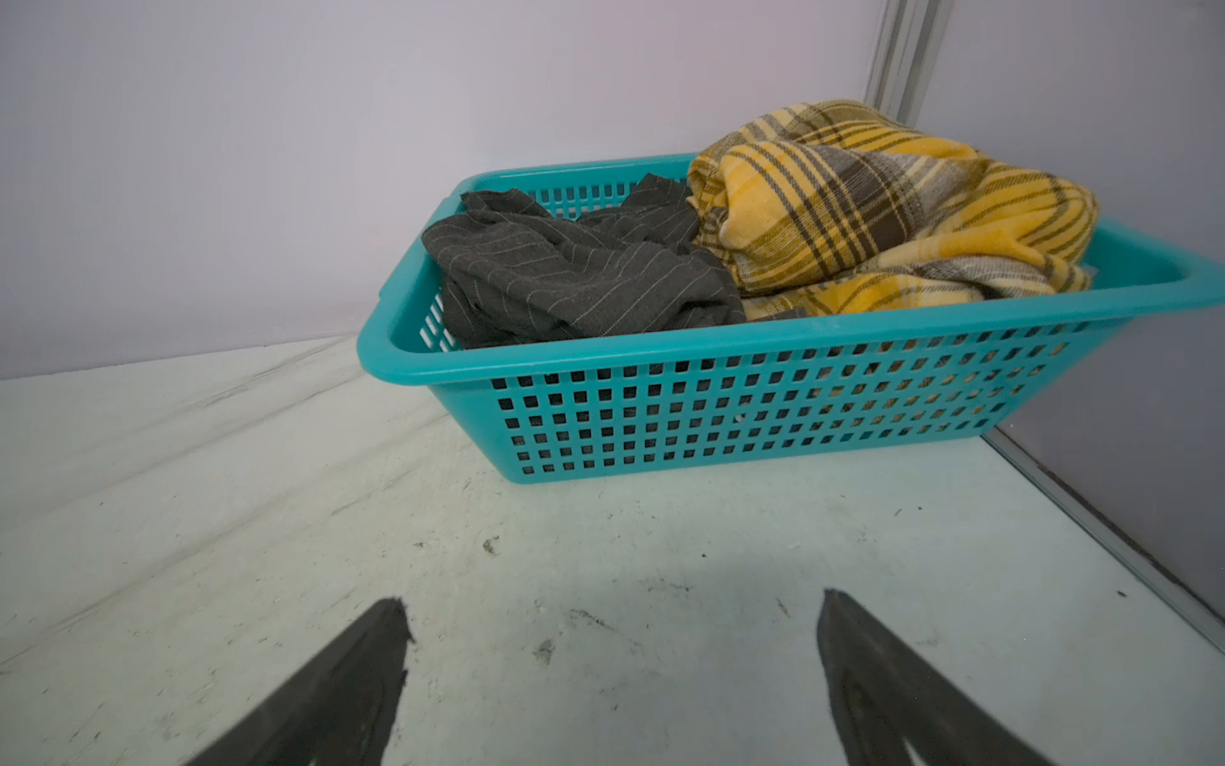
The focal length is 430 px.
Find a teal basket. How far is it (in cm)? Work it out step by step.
Position in the image: (797, 387)
Edges: (362, 363), (1099, 344)
Span in pixels = sqrt((1099 - 362)**2 + (363 - 344)**2) = 737 px
Real span ~ 31.3 cm
Depth = focal length * real span / span in pixels = 430 * 31.3 / 737 = 18.3 cm
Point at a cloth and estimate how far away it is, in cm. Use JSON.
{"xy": [584, 269], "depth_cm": 24.2}
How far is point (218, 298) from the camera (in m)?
0.387
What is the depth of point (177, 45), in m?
0.291
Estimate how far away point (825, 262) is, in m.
0.246
